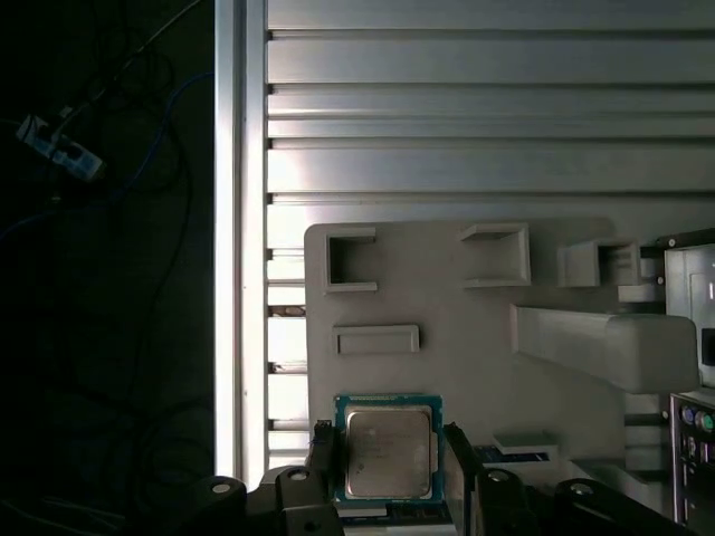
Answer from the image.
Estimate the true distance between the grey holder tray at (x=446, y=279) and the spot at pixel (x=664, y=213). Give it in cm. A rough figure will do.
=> Roughly 17 centimetres
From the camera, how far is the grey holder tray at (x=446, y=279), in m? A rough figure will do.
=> Roughly 0.30 metres
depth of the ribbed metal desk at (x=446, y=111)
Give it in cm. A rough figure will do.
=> Roughly 32 centimetres
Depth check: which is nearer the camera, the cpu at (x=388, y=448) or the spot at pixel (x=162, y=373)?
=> The cpu at (x=388, y=448)
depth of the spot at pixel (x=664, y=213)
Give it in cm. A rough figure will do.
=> Roughly 31 centimetres
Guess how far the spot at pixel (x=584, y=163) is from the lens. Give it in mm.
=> Roughly 315 millimetres
